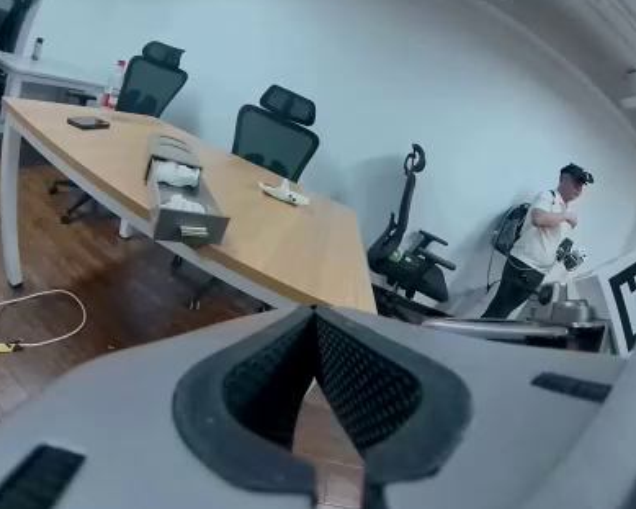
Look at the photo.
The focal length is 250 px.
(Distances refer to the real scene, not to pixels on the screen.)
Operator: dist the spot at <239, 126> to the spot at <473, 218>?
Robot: It's about 6 feet.
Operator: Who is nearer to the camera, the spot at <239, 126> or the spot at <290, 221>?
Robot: Closer: the spot at <290, 221>
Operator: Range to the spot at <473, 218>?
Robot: Depth: 6 feet.
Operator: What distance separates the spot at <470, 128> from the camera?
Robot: It's 5 feet away.
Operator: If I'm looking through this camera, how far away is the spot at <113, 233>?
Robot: Somewhere near 4 feet.
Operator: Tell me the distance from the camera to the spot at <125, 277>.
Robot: It's roughly 4 feet from the lens.
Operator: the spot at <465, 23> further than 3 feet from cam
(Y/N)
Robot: Y
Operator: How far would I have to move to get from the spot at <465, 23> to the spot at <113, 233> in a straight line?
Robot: Around 10 feet.
